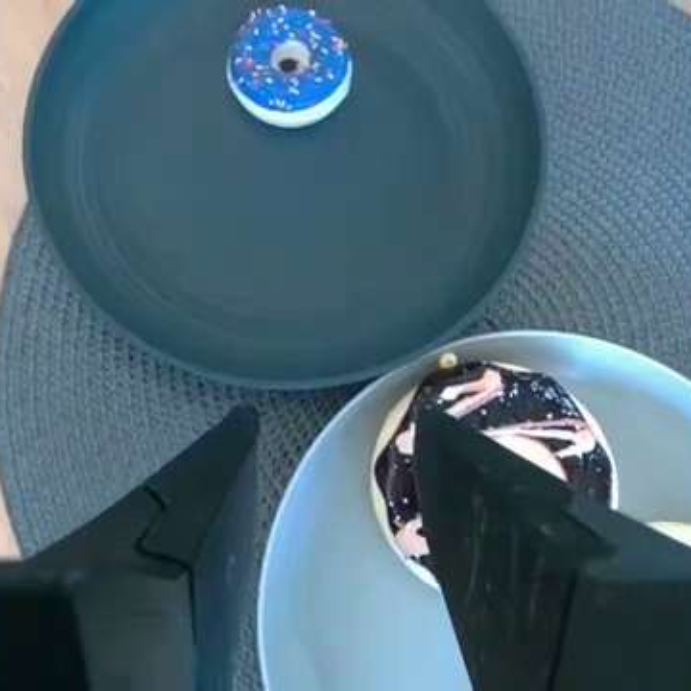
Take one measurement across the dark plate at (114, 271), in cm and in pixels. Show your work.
True span: about 19.1 cm
Edge pixels: (29, 194), (540, 194)
Span in the image = 540 - 29 = 511 px
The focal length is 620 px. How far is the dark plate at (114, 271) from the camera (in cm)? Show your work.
Distance = focal length * true span / span in the image = 620 * 19.1 / 511 = 23.2 cm
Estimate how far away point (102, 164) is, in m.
0.247
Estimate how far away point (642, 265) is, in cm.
25.6
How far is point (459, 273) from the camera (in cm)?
23.6
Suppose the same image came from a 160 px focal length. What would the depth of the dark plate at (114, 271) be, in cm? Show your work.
Distance = focal length * true span / span in the image = 160 * 19.1 / 511 = 6.0 cm
